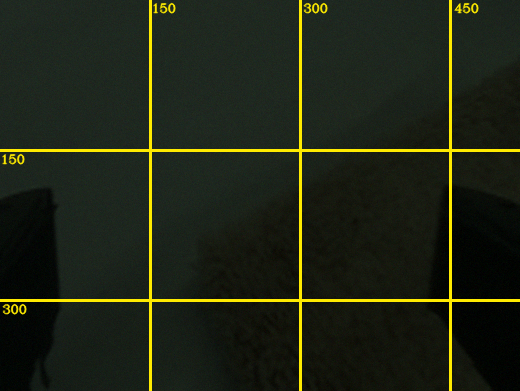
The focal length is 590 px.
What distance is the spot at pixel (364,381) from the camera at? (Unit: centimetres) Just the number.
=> 13.3
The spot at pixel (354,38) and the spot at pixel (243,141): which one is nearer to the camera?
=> spot at pixel (243,141)
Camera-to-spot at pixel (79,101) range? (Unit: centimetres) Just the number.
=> 15.6
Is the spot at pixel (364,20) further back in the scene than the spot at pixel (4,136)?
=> yes
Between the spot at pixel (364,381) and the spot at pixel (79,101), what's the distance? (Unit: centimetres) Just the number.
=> 10.1
